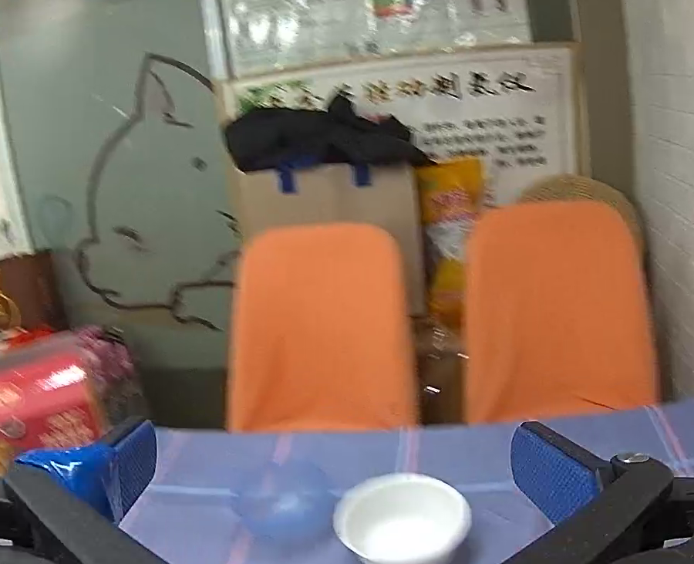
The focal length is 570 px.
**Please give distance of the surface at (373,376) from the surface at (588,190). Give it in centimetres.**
73.0 centimetres

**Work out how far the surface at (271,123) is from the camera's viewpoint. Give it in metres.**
Roughly 1.330 metres from the viewpoint.

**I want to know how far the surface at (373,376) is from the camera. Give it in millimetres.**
Depth: 1046 millimetres.

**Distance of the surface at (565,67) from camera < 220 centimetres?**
yes

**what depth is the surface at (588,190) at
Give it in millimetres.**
Estimated at 1319 millimetres.

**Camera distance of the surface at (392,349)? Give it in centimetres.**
102.8 centimetres from the camera.

